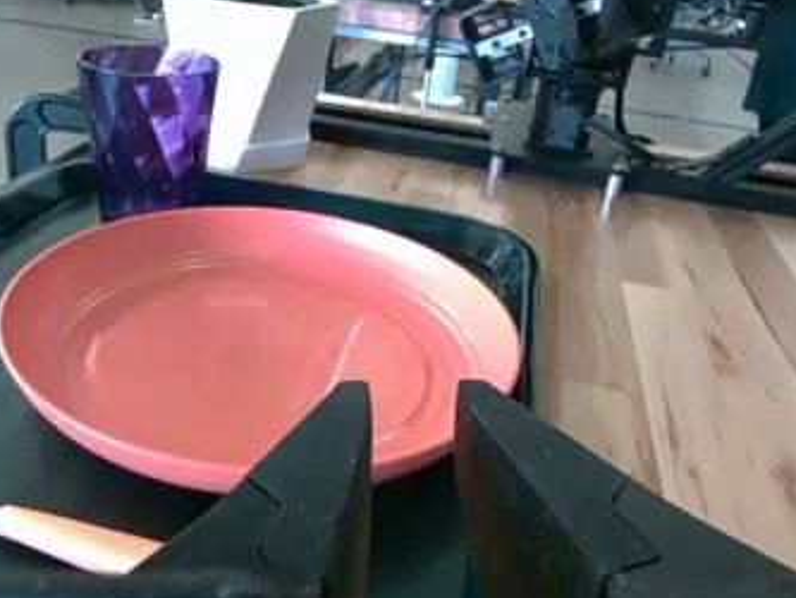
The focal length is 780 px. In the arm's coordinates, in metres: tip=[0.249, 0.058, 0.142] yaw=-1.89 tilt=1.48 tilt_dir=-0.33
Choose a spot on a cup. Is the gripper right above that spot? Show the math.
Cup: at (144, 82)
Where the gripper would land: below the picture
Gap right in the picture ≈ -0.130 m
Gap up in the picture ≈ 0.376 m
Picture right, in the arm's axes = (cos(yaw), sin(yaw)) = (cos(-1.89), sin(-1.89)) = (-0.314, -0.949)
Picture up, in the arm's axes = (-sin(yaw), cos(yaw)) = (0.949, -0.314)
Move = gap right * picture right + gap up * picture up = -0.130 * (-0.314, -0.949) + 0.376 * (0.949, -0.314) = (0.398, 0.005) m
Goal = tip + move = (0.249, 0.058) + (0.398, 0.005) = (0.647, 0.063) m
Length of the move = sqrt(0.398^2 + 0.005^2) = 0.398 m
Lined up (within 0.02 m)? 0.398 >= 0.02, so no
